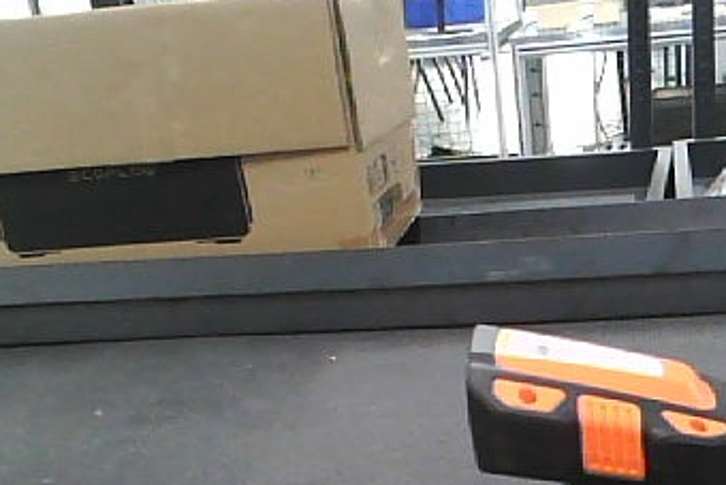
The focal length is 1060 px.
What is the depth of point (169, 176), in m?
0.998
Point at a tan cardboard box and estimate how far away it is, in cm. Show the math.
Position in the image: (231, 124)
Edges: (114, 10), (138, 258)
Size in pixels = sqrt((138 - 114)**2 + (258 - 10)**2) = 249 px
Real size ~ 22.7 cm
Depth = focal length * real size / size in pixels = 1060 * 22.7 / 249 = 96.6 cm
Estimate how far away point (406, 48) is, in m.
1.164
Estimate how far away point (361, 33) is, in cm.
99.9
